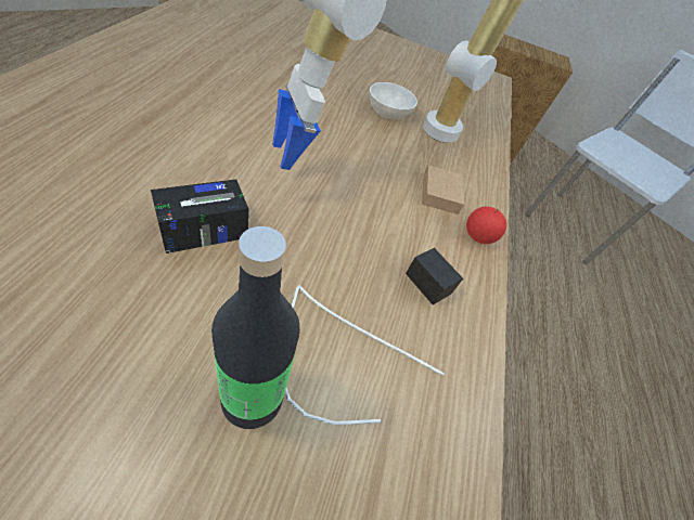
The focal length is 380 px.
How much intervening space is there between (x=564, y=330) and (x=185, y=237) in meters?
1.643

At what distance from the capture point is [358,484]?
0.443m

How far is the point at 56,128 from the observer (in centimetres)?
69.4

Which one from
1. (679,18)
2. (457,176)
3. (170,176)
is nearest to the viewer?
(170,176)

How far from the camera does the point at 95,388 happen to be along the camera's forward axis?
44.6 cm

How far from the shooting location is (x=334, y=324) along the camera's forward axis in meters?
0.567

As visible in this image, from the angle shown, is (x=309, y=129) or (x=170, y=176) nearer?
(x=309, y=129)

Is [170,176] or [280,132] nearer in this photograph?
[280,132]

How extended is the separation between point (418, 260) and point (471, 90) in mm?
494

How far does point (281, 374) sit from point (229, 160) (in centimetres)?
51.8

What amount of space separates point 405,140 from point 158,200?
1.940ft

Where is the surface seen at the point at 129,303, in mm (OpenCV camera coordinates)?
(-297, 60, 518)

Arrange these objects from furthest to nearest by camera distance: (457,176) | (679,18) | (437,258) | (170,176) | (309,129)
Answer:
1. (679,18)
2. (457,176)
3. (170,176)
4. (437,258)
5. (309,129)

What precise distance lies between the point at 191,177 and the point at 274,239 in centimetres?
51.7

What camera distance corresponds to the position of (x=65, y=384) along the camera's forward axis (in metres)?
0.442

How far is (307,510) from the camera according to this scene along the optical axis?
41.7cm

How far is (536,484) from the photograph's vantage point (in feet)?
4.023

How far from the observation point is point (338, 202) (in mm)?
734

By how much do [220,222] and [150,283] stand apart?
0.432ft

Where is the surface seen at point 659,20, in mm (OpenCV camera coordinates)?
(1692, -1299, 2054)

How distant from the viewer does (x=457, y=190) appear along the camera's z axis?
31.04 inches

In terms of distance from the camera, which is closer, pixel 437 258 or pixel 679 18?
pixel 437 258

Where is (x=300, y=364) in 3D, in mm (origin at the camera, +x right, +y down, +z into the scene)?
(-63, 143, 517)
